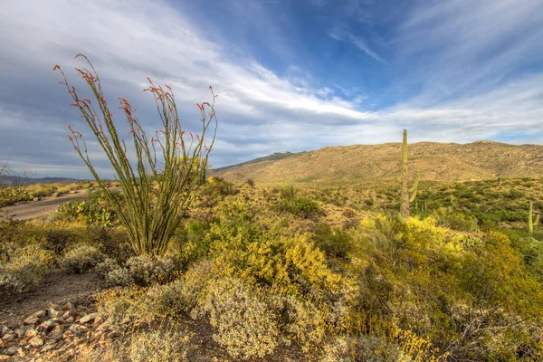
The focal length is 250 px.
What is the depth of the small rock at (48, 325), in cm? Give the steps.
Endpoints: (41, 329), (56, 321)
Physical size ≈ 22.7 cm
Size in pixels = √((56 - 41)² + (329 - 321)²) = 17 px
Depth = focal length × physical size / size in pixels = 250 × 22.7 / 17 = 333.8 cm
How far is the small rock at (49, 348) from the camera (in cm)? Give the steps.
Endpoints: (41, 350), (55, 347)
Physical size ≈ 17.6 cm
Size in pixels = √((55 - 41)² + (350 - 347)²) = 14 px
Depth = focal length × physical size / size in pixels = 250 × 17.6 / 14 = 314.3 cm
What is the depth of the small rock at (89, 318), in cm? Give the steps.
Endpoints: (78, 321), (97, 315)
Physical size ≈ 28.6 cm
Size in pixels = √((97 - 78)² + (321 - 315)²) = 20 px
Depth = focal length × physical size / size in pixels = 250 × 28.6 / 20 = 357.5 cm
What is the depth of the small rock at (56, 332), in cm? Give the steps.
Endpoints: (47, 335), (62, 335)
Physical size ≈ 19.2 cm
Size in pixels = 62 - 47 = 15 px
Depth = focal length × physical size / size in pixels = 250 × 19.2 / 15 = 320.0 cm
